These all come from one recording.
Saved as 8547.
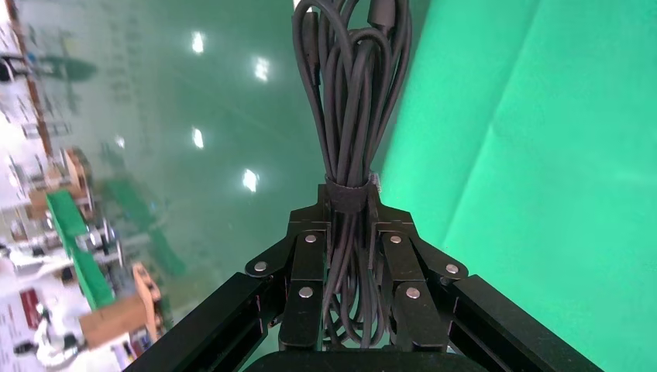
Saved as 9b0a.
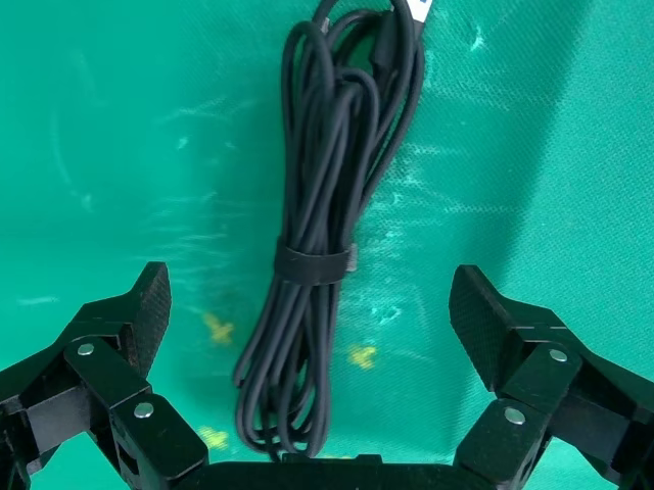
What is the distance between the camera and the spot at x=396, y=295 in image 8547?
3.8in
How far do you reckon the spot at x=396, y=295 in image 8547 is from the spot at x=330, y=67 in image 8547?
3.3in
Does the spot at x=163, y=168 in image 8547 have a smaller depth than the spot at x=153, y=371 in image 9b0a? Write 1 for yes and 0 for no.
0
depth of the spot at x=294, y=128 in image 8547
23.0in
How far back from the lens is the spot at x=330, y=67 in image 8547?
5.0in
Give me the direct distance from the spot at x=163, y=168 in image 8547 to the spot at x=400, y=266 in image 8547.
43.6in
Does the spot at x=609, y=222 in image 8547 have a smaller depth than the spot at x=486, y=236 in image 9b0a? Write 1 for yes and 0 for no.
0
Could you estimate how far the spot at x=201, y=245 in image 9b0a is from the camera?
7.1in
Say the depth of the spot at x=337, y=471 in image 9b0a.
2.8in
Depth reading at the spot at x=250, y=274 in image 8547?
4.1in
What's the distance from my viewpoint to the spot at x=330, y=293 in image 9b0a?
6.5in
